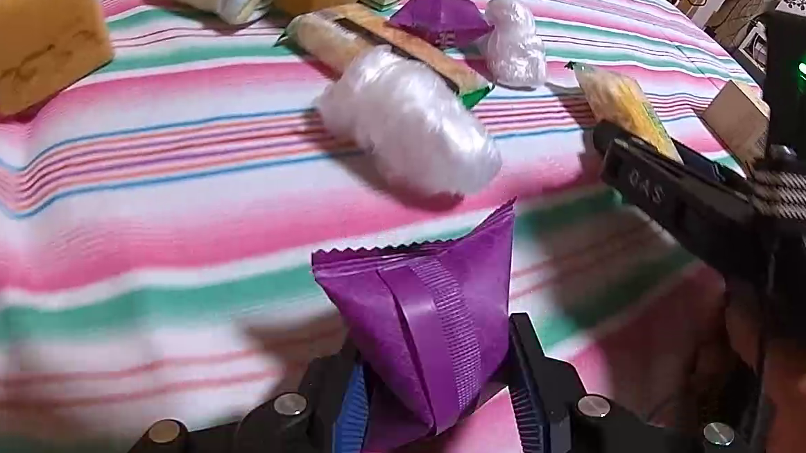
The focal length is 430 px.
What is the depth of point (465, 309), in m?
0.09
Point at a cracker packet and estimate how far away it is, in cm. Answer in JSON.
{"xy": [626, 99], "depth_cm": 23.3}
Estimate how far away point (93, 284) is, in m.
0.10
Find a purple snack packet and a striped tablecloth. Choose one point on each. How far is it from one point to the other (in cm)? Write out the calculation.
Purple snack packet: pixel (429, 318), depth: about 8.8 cm
Striped tablecloth: pixel (96, 214), depth: about 11.7 cm
Gap across the image: about 12.3 cm
Depth gap = 11.7 - 8.8 = 2.9 cm
Straight-line distance = sqrt(gap across the image^2 + depth gap^2) = sqrt(12.3^2 + 2.9^2) = 12.6 cm
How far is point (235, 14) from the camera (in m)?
0.19
